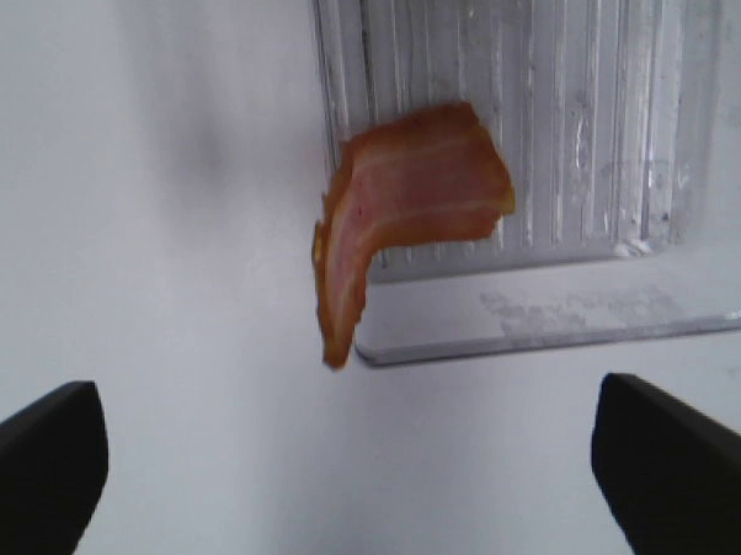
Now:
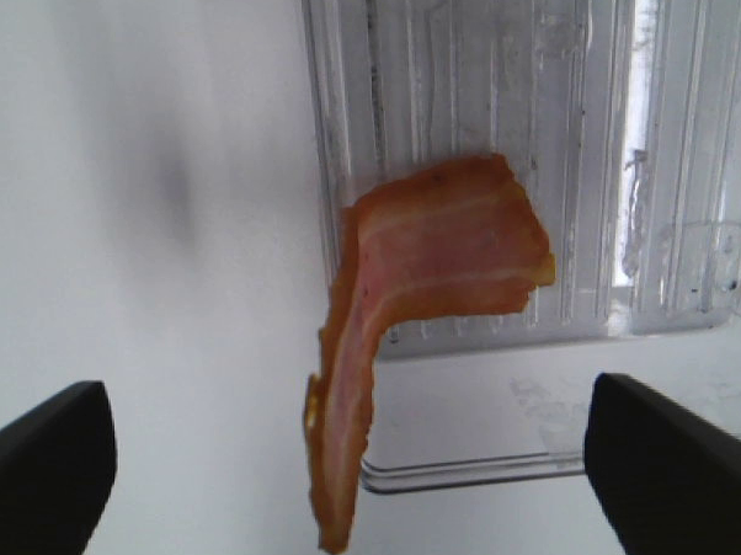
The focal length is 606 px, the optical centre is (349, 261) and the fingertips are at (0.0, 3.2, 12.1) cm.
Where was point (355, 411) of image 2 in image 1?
[351, 288]
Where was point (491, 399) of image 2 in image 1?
[464, 306]
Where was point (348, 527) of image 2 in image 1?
[347, 348]
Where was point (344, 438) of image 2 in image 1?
[342, 295]
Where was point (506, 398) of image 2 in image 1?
[476, 305]
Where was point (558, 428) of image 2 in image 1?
[516, 322]
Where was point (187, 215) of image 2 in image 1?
[217, 175]
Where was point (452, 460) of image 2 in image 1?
[431, 343]
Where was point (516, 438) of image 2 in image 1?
[482, 329]
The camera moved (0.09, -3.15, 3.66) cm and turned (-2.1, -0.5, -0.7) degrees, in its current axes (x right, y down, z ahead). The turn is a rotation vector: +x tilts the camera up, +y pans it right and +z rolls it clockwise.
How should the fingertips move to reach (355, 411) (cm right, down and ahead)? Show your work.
Match in image 1: (351, 288)
Lens distortion: small
With the camera's turn undone = (351, 288) rotated by (2.1, 0.5, 0.7) degrees = (356, 266)
Disparity in y = 266 − 411 = -145 px
Pixels from centre = 266 − 261 = 5 px
Depth = (focal length × move down − pixels from centre × move ahead) ÷ disparity = (606 × (-3.15) − 5 × 3.66) ÷ (-145) = (-1908.9 − 18.3) ÷ (-145) = -1927.2 ÷ (-145) = 13.3 cm
Right of the camera = (x − centre x) × depth ÷ focal length = (355 − 349) × 13.3 ÷ 606 = 0.1 cm
Down from the camera = (y − centre y) × depth ÷ focal length = (411 − 261) × 13.3 ÷ 606 = 3.3 cm
From the fingertips = (right, down, depth) − fingertips = (0.1, 3.3, 13.3) − (0.0, 3.2, 12.1) = (0.1, 0.1, 1.2) cm
Between the fingers? maybe
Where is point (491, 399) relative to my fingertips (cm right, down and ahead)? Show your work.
Match in image 1: (464, 306)
Lens distortion: small
With the camera's turn undone = (464, 306) rotated by (2.1, 0.5, 0.7) degrees = (469, 285)
Disparity in y = 285 − 399 = -114 px
Pixels from centre = 285 − 261 = 24 px
Depth = (focal length × move down − pixels from centre × move ahead) ÷ disparity = (606 × (-3.15) − 24 × 3.66) ÷ (-114) = (-1908.9 − 87.84) ÷ (-114) = -1996.74 ÷ (-114) = 17.5 cm
Right of the camera = (x − centre x) × depth ÷ focal length = (491 − 349) × 17.5 ÷ 606 = 4.1 cm
Down from the camera = (y − centre y) × depth ÷ focal length = (399 − 261) × 17.5 ÷ 606 = 4.0 cm
From the fingertips = (right, down, depth) − fingertips = (4.1, 4.0, 17.5) − (0.0, 3.2, 12.1) = (4.1, 0.8, 5.4) cm
Between the fingers? no
